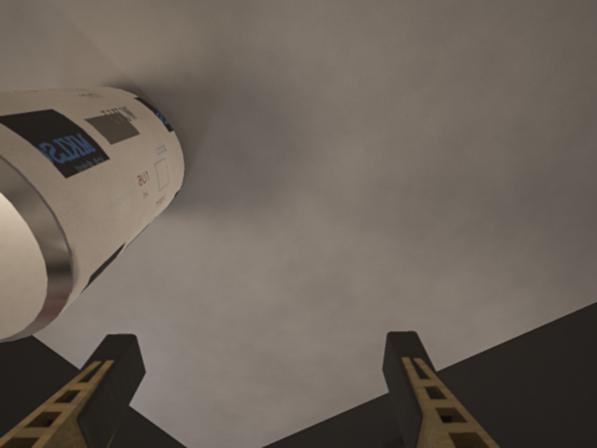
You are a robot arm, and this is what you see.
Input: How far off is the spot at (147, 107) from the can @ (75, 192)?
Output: Around 8.5 centimeters.
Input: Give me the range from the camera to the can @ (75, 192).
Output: Around 9.4 centimeters.
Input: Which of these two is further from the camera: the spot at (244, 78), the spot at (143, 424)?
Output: The spot at (143, 424).
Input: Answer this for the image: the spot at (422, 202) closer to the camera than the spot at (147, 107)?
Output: No.
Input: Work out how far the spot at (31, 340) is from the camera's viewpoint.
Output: Around 146.5 centimeters.
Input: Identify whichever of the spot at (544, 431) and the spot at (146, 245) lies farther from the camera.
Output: The spot at (544, 431).
